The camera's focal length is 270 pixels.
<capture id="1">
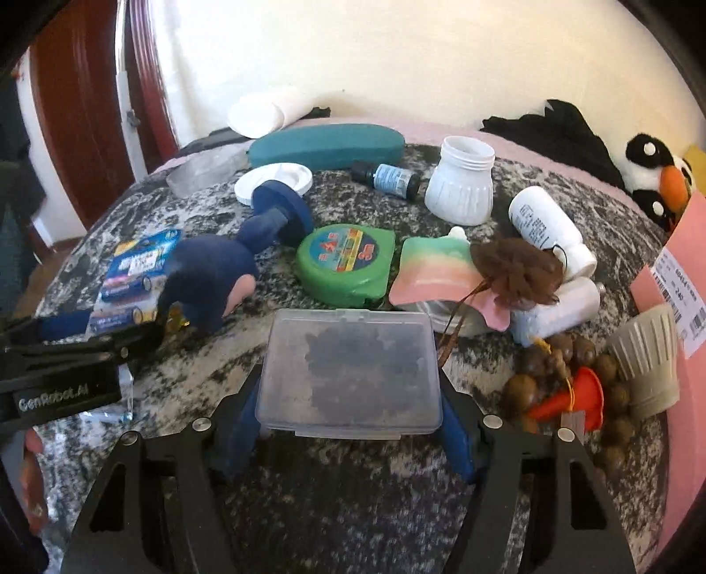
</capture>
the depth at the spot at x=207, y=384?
4.7 in
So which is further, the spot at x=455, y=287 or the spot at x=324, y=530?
the spot at x=455, y=287
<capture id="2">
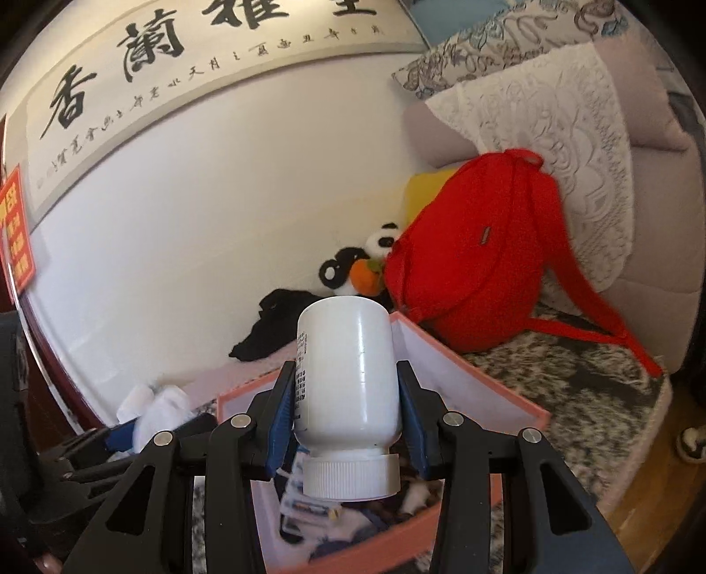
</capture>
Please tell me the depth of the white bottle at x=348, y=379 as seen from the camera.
3.9 in
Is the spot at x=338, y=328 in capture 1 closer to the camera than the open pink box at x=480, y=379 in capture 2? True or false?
true
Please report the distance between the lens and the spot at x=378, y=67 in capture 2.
28.5 in
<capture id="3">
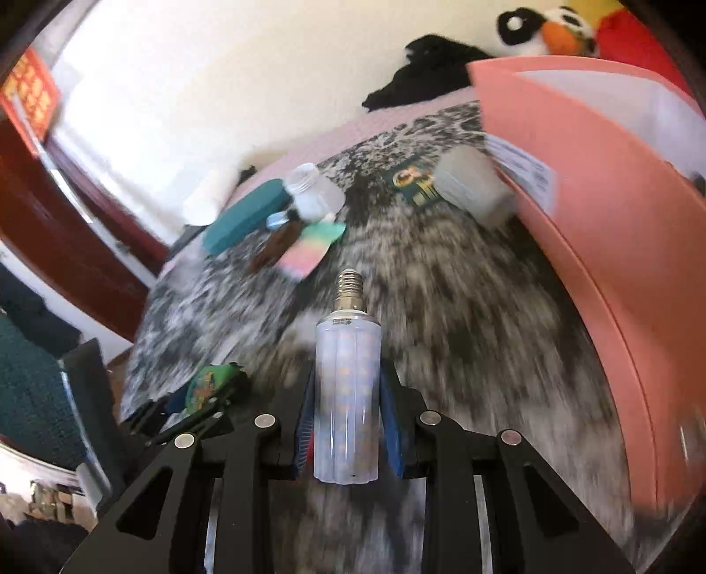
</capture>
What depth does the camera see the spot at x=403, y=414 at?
3.2 in
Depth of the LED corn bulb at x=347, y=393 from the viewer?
4.1 in
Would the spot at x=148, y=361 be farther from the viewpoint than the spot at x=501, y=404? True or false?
true
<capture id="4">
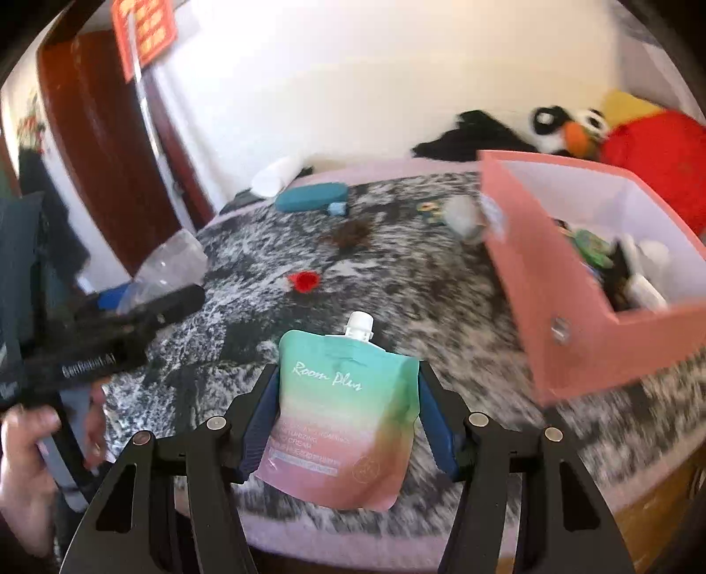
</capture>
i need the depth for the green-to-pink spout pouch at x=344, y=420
4.0 in
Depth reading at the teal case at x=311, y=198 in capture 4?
20.6 in
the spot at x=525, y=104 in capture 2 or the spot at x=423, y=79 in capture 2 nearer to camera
the spot at x=525, y=104 in capture 2
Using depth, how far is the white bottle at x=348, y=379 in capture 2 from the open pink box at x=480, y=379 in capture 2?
9.1 in
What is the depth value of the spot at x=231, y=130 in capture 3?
21.1 in
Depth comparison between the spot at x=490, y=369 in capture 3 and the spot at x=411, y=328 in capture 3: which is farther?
the spot at x=411, y=328 in capture 3
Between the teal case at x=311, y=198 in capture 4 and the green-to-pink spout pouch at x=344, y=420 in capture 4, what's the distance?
19.6 in
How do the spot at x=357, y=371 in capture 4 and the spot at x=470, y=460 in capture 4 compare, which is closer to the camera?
the spot at x=470, y=460 in capture 4
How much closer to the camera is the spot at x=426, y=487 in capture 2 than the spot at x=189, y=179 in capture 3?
13.7 in
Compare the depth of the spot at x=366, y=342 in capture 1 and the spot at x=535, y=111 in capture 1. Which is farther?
the spot at x=535, y=111 in capture 1
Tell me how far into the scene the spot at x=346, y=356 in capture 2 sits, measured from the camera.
4.1 in
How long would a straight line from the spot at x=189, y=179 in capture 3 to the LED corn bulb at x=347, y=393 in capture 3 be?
30.5 in
